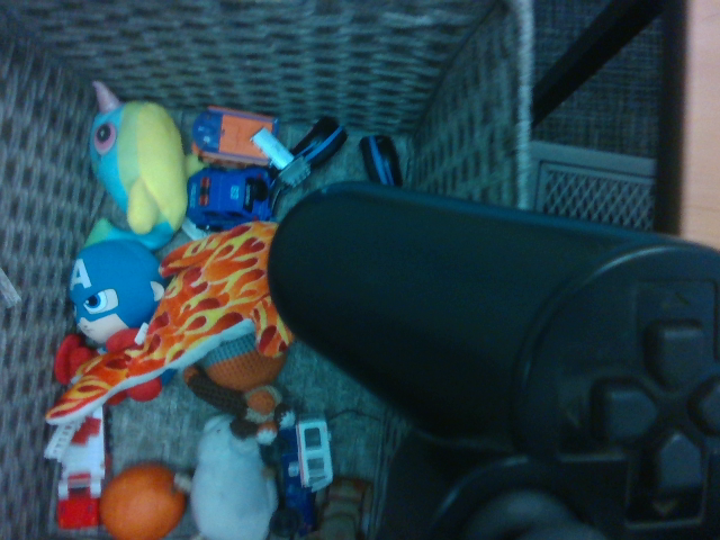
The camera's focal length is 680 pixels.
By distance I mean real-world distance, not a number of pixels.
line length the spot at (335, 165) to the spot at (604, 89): 1.148m
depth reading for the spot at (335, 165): 0.638m
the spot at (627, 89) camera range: 1.583m
